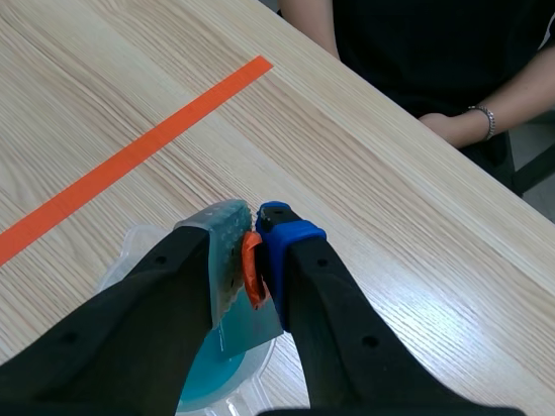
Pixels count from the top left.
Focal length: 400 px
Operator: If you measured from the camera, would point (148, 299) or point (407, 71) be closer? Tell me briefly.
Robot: Between point (148, 299) and point (407, 71), the lens is nearest to point (148, 299).
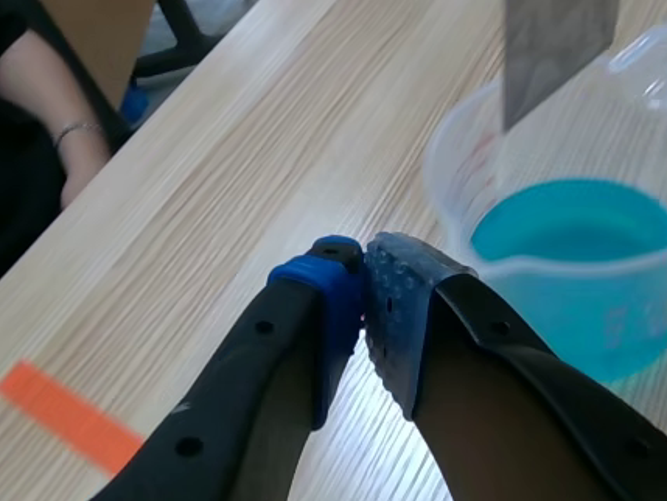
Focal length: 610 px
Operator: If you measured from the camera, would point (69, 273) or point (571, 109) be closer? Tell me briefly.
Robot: Between point (69, 273) and point (571, 109), the lens is nearest to point (571, 109).
